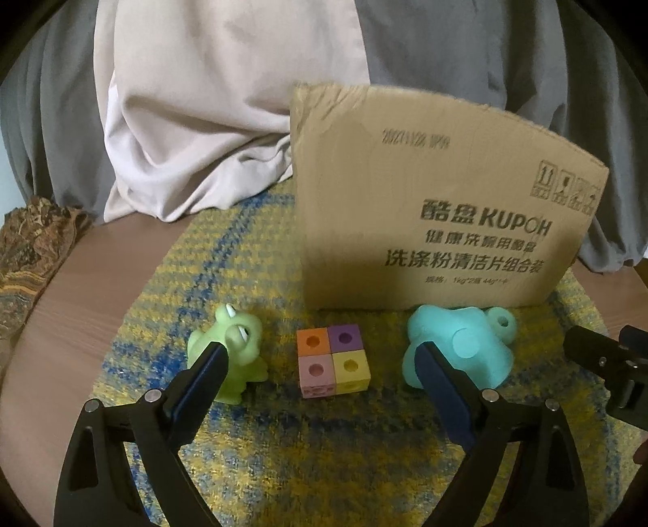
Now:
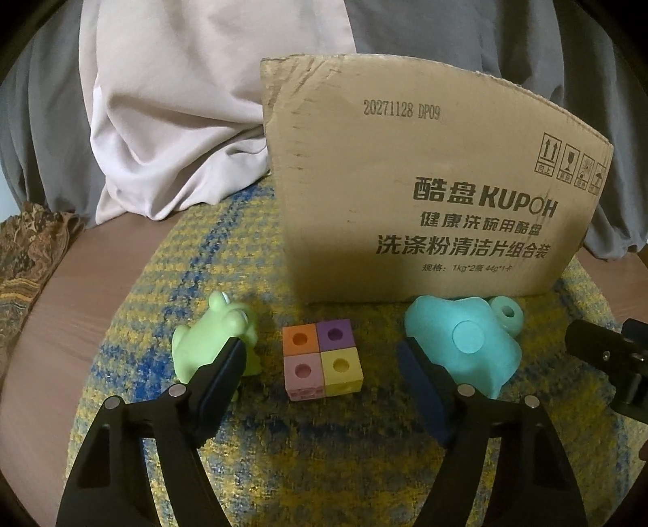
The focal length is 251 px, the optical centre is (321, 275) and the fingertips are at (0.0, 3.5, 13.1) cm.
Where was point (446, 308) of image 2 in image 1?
[446, 316]
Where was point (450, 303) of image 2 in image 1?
[450, 312]
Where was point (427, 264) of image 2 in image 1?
[429, 277]
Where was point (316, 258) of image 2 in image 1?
[330, 268]
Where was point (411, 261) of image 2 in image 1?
[415, 273]
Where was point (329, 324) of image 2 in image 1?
[339, 329]
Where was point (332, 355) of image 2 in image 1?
[343, 356]
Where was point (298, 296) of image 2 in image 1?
[308, 302]
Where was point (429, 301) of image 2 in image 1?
[430, 310]
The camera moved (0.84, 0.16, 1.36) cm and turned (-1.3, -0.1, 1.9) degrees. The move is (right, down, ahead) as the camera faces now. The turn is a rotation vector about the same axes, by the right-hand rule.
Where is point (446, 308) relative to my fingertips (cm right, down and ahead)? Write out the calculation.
In image 1: (446, 316)
Lens distortion: too large to triangulate
Estimated depth: about 13.6 cm
Right of the camera: about 7.5 cm
Down from the camera: about 2.0 cm
From the fingertips = (right, down, depth) - fingertips = (7.5, 2.0, 13.6) - (0.0, 3.5, 13.1) = (7.5, -1.5, 0.5) cm
Between the fingers? no
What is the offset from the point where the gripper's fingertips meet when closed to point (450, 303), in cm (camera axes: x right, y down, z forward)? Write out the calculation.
In image 1: (450, 312)
Lens distortion: too large to triangulate
Estimated depth: about 14.0 cm
Right of the camera: about 8.0 cm
Down from the camera: about 1.8 cm
From the fingertips = (right, down, depth) - fingertips = (8.0, 1.8, 14.0) - (0.0, 3.5, 13.1) = (8.0, -1.7, 0.9) cm
Between the fingers? no
